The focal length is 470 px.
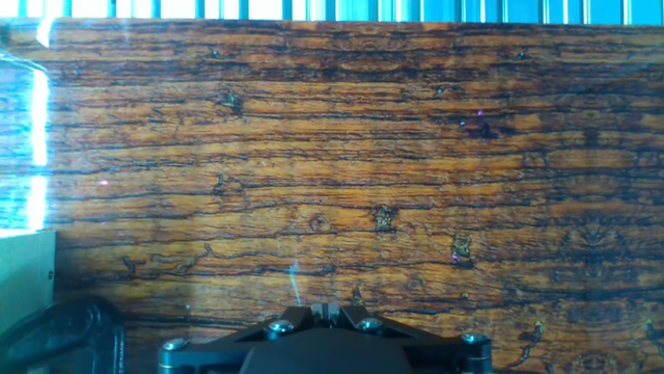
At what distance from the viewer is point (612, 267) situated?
17.37 inches

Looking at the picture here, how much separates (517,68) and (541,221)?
0.478 feet

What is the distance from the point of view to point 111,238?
0.424 m

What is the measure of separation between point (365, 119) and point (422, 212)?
10.1cm

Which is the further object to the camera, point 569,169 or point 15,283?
point 569,169

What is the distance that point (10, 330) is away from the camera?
1.023 ft

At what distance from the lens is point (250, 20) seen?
43.4 cm

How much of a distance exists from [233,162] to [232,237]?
68 millimetres

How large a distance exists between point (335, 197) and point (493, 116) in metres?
0.166

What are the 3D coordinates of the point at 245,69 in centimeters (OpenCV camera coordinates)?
(-8.3, -10.4, 43.2)

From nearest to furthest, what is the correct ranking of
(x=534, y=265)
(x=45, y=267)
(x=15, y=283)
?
(x=15, y=283) < (x=45, y=267) < (x=534, y=265)

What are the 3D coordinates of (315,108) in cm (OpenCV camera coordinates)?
(-1.8, -6.9, 43.4)

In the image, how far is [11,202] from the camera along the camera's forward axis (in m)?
0.420

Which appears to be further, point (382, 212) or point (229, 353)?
point (382, 212)

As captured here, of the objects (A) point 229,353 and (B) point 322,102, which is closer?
(A) point 229,353

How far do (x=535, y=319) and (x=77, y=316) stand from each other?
394 millimetres

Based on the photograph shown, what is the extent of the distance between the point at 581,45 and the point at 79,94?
467 mm

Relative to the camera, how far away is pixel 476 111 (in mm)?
439

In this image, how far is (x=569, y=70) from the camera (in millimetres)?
444

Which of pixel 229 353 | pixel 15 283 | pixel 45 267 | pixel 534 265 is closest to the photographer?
pixel 229 353

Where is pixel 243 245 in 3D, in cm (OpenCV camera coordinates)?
(-8.4, 5.8, 42.9)

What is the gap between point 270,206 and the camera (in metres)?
0.430

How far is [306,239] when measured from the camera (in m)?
0.431
